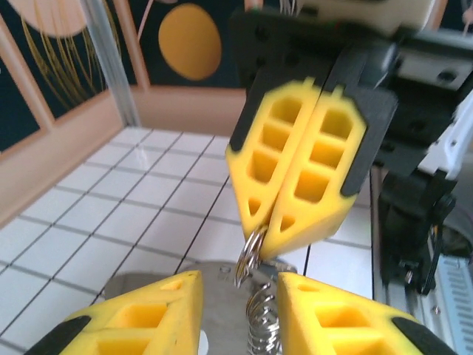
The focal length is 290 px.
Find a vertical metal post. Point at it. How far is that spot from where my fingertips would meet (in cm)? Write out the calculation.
Where the fingertips would meet: pixel (239, 285), depth ≈ 9.4 cm
Vertical metal post: pixel (99, 27), depth ≈ 77.6 cm
Forward = object depth - fingertip depth = 77.6 - 9.4 = 68.2 cm
Right of the fingertips ≈ -36.5 cm
Down from the fingertips ≈ -44.0 cm
Total distance = √(forward² + right² + down²) = √(68.2² + (-36.5)² + (-44.0)²) = 89.0 cm
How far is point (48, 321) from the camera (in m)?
0.428
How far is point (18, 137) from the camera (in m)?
0.643
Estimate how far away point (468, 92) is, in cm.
11.6
